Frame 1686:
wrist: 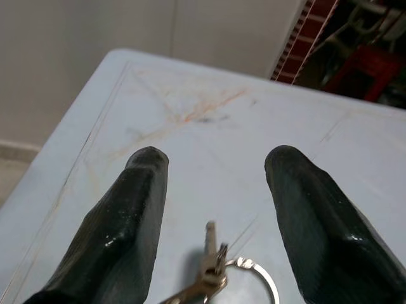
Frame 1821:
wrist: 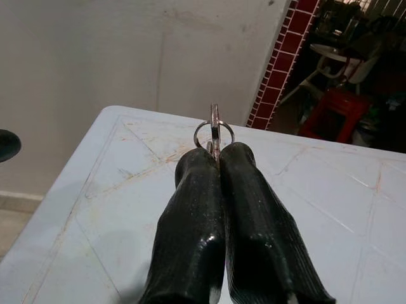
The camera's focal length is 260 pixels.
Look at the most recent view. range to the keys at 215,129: 0.118m.
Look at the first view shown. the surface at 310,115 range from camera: 0.306m.
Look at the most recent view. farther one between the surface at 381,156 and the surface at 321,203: The surface at 381,156.
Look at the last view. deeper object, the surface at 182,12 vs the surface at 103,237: The surface at 182,12.
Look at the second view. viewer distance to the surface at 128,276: 0.183m.
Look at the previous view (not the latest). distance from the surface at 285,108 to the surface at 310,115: 0.030m.
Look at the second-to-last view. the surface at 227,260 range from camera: 0.151m.
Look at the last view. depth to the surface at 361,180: 0.362m.
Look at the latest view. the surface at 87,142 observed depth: 0.307m.
